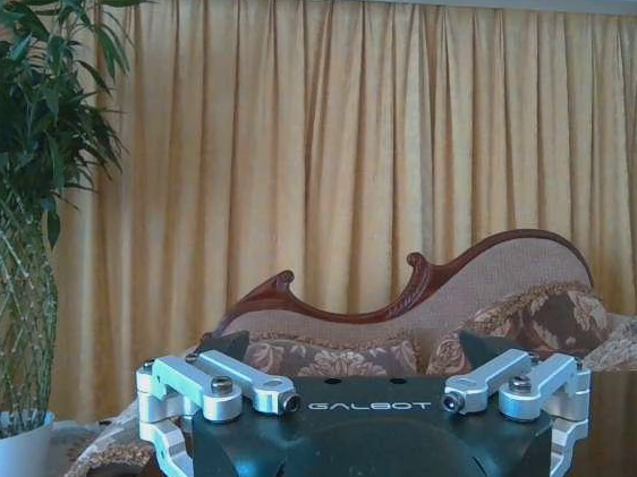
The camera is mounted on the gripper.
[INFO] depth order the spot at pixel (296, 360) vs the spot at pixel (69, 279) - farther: the spot at pixel (69, 279)
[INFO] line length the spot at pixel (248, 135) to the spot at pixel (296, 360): 133 cm
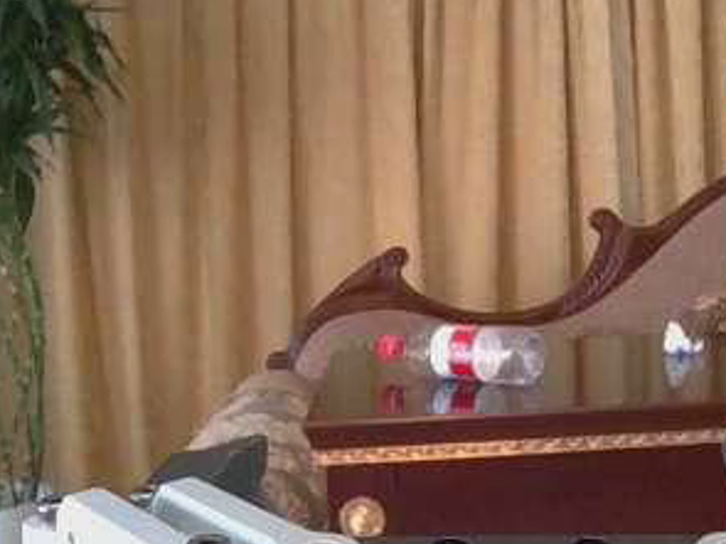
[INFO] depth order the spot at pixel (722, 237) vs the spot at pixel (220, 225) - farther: the spot at pixel (220, 225)
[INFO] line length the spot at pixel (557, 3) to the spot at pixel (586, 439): 234 cm
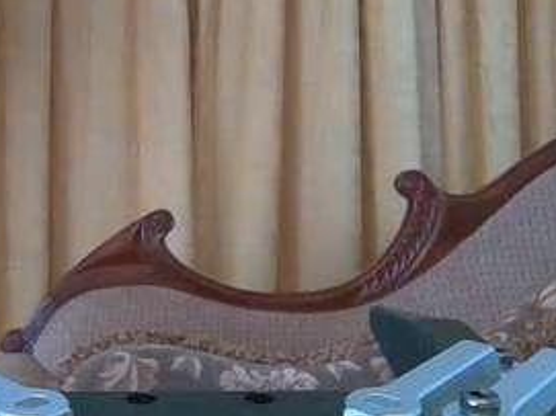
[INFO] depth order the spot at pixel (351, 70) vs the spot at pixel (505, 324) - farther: the spot at pixel (351, 70)
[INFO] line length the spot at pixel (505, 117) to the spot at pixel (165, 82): 97 cm
